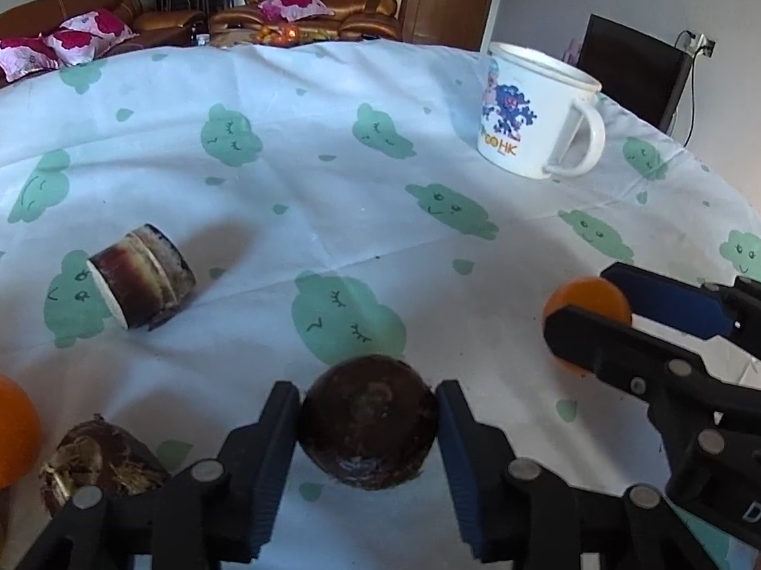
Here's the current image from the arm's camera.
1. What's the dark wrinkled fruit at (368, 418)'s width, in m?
0.04 m
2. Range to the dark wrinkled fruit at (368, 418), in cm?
11 cm
